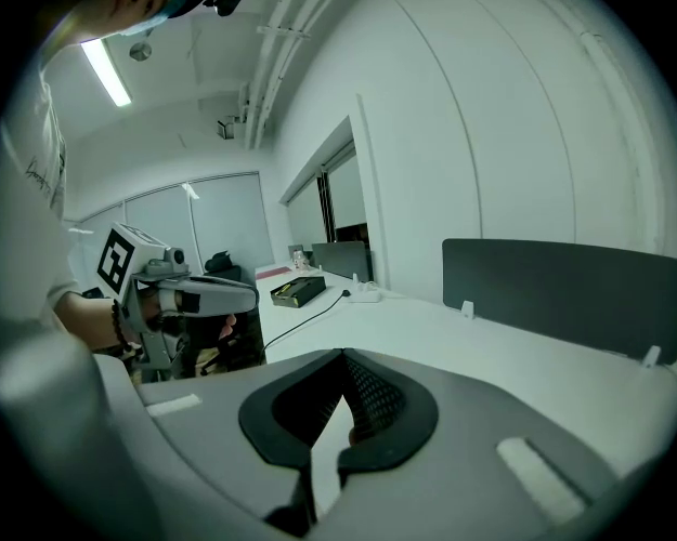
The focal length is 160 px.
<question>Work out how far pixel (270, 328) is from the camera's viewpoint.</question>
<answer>It's roughly 624 mm from the lens.</answer>
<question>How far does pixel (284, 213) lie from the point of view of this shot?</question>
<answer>2697 mm or so.</answer>
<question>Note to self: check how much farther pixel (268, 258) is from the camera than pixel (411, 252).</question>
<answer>Pixel (268, 258) is 1933 mm farther back.</answer>
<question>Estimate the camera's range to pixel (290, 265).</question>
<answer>It's 2073 mm away.</answer>
